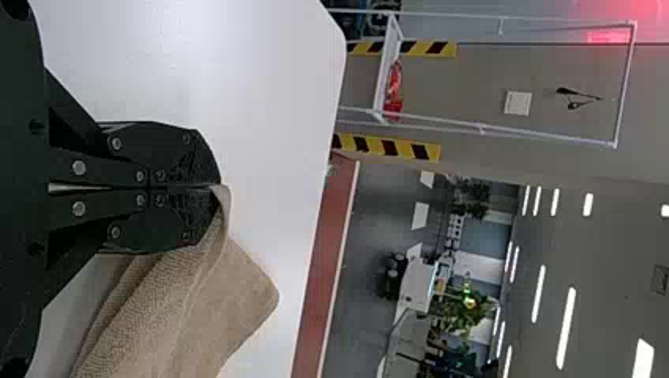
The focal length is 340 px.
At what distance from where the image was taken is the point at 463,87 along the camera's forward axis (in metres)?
1.972

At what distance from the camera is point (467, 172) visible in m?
2.375

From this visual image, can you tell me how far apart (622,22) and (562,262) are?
5815mm

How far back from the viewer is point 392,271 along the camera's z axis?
5.009 metres

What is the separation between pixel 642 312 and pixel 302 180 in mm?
4239

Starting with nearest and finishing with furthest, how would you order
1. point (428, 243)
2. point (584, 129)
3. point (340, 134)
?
point (584, 129)
point (340, 134)
point (428, 243)

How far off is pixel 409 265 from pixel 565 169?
359.1 cm

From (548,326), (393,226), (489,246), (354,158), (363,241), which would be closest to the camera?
(354,158)

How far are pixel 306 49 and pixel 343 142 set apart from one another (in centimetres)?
176.5

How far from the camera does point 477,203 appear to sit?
556.51 inches

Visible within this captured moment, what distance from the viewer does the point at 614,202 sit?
4.359m

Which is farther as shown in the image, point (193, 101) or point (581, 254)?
point (581, 254)

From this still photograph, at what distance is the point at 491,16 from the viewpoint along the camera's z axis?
174.5 centimetres

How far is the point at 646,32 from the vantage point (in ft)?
5.385

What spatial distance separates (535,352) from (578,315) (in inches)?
96.46

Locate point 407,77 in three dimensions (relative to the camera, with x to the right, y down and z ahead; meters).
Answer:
(0.452, -0.679, 2.107)

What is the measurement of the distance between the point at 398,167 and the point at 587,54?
3.066 meters

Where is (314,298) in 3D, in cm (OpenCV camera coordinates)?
(-16.0, 89.4, 274.9)

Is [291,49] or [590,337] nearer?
[291,49]

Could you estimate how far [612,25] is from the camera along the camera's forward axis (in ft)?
5.126

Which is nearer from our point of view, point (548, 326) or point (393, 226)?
point (393, 226)

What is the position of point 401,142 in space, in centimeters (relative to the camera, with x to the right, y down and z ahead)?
(40.6, -27.4, 207.8)

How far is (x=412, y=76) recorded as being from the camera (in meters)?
2.096
